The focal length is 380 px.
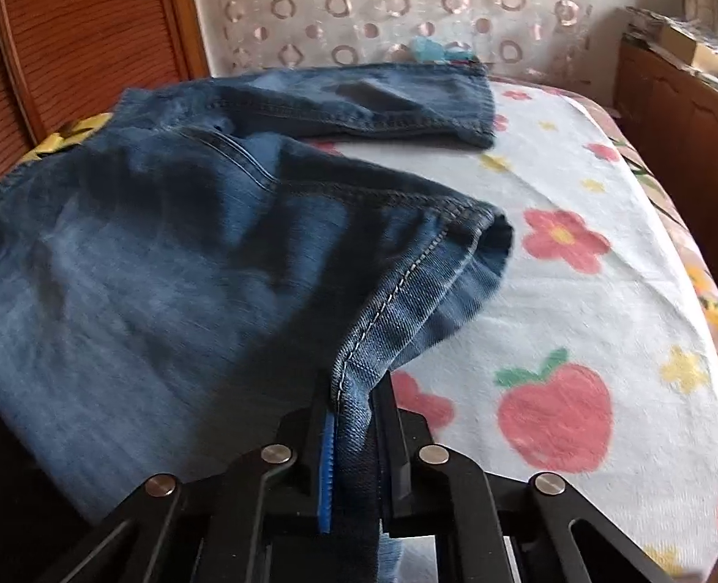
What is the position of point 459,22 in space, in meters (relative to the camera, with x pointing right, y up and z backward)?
(0.530, 1.396, -1.584)

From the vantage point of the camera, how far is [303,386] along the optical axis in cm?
13.5

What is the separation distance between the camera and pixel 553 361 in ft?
0.462

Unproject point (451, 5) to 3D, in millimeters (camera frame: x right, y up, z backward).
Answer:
(485, 1469, -1530)

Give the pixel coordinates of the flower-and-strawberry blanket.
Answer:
[601, 335]

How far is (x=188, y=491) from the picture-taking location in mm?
66

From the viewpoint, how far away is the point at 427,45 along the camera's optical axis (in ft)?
5.582

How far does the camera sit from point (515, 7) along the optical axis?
4.659 feet

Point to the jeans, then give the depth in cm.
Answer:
(160, 298), 16.4 cm

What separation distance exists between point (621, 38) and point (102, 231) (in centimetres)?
228.9

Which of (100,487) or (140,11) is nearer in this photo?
(100,487)

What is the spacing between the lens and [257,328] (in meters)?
0.152

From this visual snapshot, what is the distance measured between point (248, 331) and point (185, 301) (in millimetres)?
38

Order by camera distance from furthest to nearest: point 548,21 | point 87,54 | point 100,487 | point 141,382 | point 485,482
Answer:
1. point 548,21
2. point 87,54
3. point 141,382
4. point 100,487
5. point 485,482

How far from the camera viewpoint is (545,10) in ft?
4.474

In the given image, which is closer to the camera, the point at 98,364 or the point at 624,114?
the point at 98,364

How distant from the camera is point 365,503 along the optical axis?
0.297 ft

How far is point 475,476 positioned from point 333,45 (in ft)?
7.369

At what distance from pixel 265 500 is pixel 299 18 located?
2.296m
